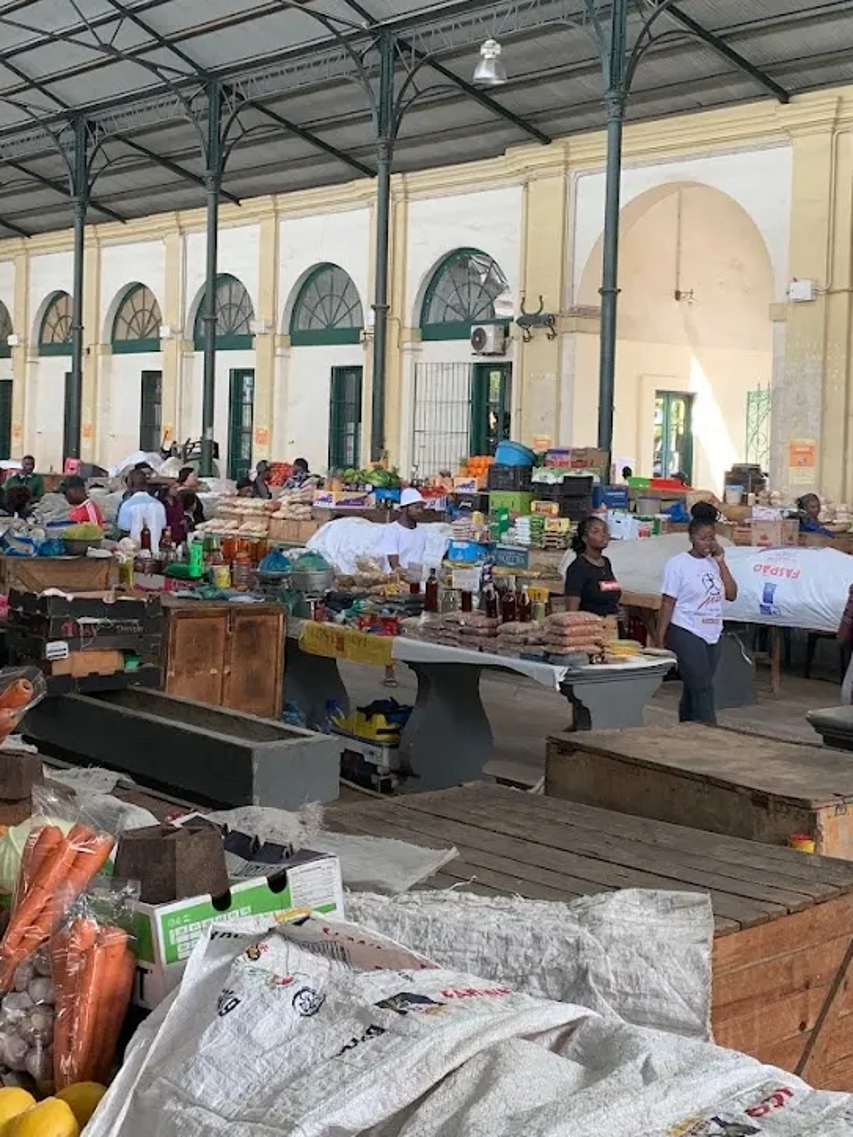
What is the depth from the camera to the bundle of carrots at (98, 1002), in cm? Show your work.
Edge pixels: (93, 918), (93, 1081)
Real size parallel to the image plane ≈ 24.6 cm
Apparent size = 1081 - 918 = 163 px
Focal length ≈ 1490 px
Distance from the camera = focal length * real size / apparent size = 1490 * 24.6 / 163 = 224.9 cm
